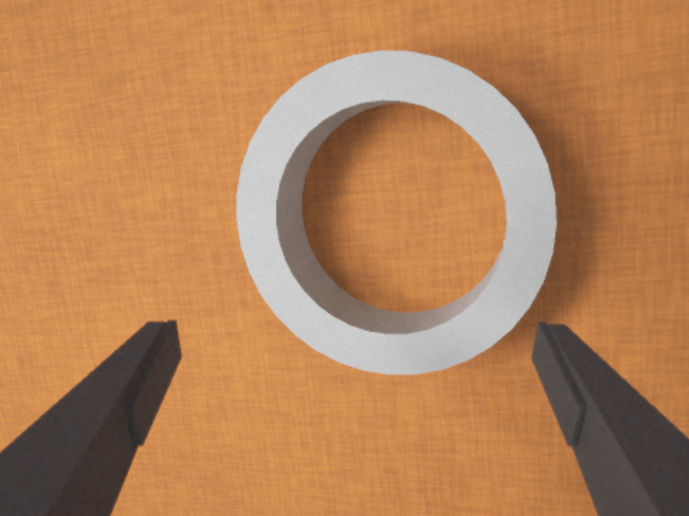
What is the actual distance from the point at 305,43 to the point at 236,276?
92 mm

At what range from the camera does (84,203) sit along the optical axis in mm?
250

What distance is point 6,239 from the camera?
0.873 ft

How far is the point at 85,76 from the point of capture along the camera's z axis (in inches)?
9.32

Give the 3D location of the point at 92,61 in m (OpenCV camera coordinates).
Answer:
(-0.098, -0.077, 0.234)

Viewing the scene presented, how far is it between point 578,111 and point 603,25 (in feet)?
0.087

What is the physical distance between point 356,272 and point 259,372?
0.061 meters

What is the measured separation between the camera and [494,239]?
0.666 feet

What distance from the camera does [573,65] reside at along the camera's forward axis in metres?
0.184

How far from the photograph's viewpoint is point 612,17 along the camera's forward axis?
17.8 cm

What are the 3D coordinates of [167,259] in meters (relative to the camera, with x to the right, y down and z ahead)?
(-0.072, 0.001, 0.244)

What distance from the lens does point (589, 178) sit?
19.0 centimetres

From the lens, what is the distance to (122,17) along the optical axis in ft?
0.743

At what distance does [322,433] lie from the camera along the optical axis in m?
0.241

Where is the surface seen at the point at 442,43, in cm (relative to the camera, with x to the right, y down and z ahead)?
(3.3, -7.1, 19.4)
